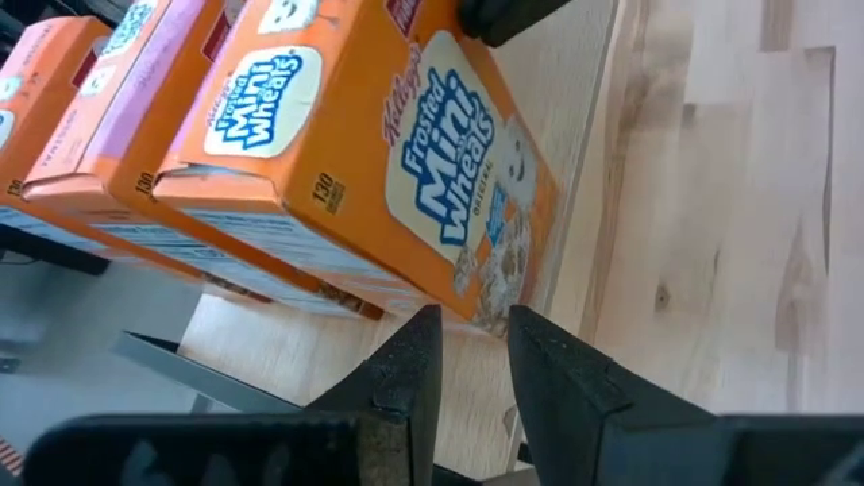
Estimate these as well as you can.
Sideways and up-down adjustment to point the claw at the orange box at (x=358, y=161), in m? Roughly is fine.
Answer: 0.02 m left and 0.04 m up should do it.
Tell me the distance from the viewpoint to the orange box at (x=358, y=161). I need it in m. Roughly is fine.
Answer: Roughly 0.08 m from the viewpoint.
